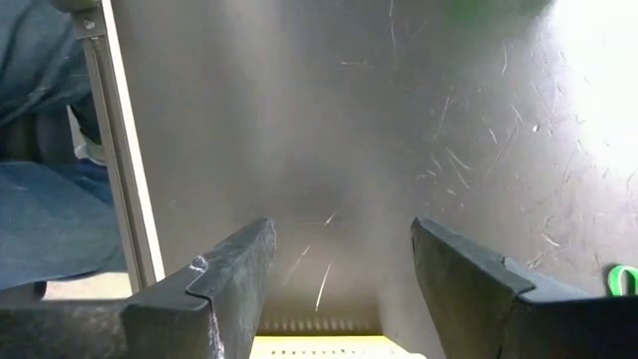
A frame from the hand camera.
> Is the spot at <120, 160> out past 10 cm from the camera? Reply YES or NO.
YES
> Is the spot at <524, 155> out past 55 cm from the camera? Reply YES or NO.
NO
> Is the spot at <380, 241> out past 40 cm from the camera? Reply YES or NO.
NO
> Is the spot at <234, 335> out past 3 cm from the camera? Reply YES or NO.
YES
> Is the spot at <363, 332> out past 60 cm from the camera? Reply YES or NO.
NO
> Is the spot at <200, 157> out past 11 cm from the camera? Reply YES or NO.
YES
